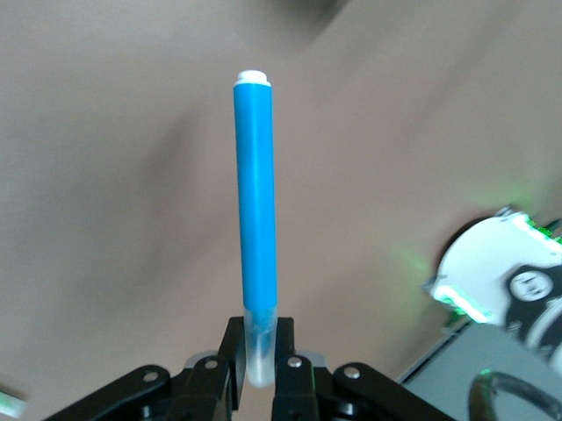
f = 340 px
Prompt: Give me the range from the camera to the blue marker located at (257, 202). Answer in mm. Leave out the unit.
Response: 130

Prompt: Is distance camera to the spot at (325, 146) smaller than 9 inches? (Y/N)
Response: N

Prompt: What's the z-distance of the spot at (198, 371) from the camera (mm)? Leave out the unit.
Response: 113

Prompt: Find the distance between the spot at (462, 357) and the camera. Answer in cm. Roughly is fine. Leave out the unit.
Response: 67

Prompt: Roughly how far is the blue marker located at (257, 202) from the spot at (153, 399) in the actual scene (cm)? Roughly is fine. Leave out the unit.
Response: 7

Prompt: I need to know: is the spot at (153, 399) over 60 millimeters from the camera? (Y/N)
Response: Y

